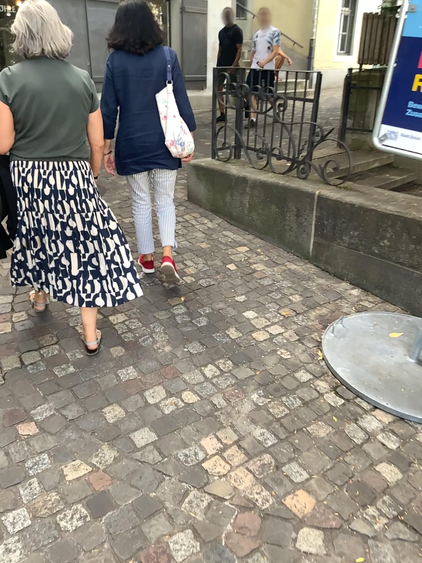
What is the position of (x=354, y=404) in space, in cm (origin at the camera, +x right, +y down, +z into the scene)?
(67, 61, 219)

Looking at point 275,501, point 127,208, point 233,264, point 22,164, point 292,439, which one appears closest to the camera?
point 275,501

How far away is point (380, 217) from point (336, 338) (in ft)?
3.01

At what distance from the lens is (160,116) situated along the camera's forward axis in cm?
275

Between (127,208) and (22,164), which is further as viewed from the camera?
(127,208)

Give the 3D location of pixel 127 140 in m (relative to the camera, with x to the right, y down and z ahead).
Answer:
(-0.50, -0.82, 2.84)

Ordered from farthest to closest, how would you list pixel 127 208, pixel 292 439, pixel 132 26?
1. pixel 127 208
2. pixel 132 26
3. pixel 292 439

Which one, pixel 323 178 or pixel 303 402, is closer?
pixel 303 402

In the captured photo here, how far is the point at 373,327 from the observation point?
2.76 metres

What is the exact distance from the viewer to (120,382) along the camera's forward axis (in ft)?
7.40

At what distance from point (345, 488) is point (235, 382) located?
714 millimetres

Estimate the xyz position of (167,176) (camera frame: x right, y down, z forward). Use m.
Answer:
(-0.28, -0.64, 3.04)

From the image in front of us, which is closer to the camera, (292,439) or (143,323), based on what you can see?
(292,439)

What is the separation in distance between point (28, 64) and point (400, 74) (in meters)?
1.70

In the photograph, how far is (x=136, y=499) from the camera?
1.68 metres

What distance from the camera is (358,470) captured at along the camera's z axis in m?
1.85

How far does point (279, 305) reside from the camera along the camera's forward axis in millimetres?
2984

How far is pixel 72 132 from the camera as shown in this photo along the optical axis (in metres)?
2.19

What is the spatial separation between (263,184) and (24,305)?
206 centimetres

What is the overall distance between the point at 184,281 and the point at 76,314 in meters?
0.89

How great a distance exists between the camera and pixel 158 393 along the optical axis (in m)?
2.20

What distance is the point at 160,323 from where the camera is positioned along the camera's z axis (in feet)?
9.02

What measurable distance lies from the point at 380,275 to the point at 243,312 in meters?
0.99
